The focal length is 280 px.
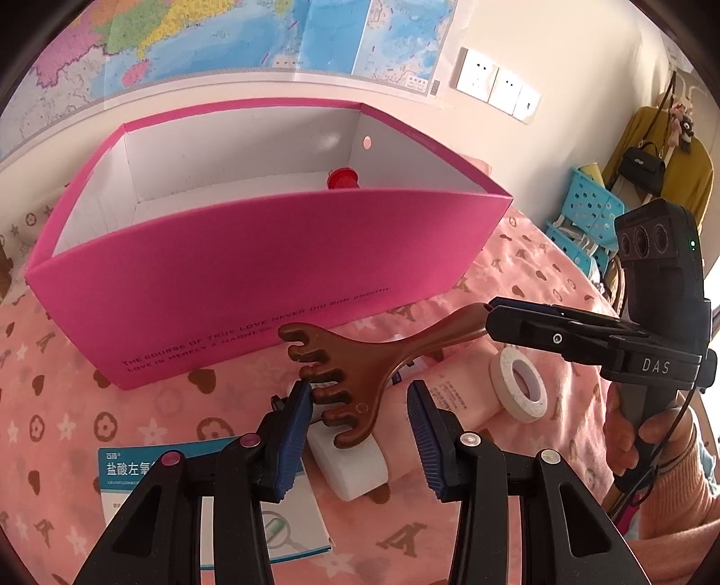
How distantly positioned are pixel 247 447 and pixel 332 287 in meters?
0.10

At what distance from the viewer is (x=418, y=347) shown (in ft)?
0.48

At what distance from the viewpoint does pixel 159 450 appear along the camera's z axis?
0.10 m

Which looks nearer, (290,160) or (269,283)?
(269,283)

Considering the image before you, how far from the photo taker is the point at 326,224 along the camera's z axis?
0.12m

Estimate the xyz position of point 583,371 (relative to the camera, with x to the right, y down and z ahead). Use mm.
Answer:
(230, 56, 214)

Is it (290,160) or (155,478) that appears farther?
(290,160)

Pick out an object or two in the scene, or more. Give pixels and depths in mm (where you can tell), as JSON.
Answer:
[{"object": "wooden massage comb", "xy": [360, 360], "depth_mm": 132}, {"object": "open pink box", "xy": [270, 279], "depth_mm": 126}, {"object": "medicine carton", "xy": [135, 473]}, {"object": "pink tube", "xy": [455, 396], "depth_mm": 149}]

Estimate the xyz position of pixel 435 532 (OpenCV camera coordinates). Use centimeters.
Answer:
(4.1, 12.1, 11.6)

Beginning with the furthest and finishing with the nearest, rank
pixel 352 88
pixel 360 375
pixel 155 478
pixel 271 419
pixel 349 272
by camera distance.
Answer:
1. pixel 352 88
2. pixel 349 272
3. pixel 360 375
4. pixel 271 419
5. pixel 155 478

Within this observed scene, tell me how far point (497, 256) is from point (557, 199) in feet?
2.20

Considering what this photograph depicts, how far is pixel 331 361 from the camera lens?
0.419ft

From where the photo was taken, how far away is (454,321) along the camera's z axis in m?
0.16

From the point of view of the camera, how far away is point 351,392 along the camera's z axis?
12.0cm

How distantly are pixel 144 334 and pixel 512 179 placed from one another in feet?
2.38

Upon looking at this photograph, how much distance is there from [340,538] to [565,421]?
0.633 ft

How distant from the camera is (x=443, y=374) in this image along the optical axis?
161mm

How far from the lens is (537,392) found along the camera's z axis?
0.567 ft
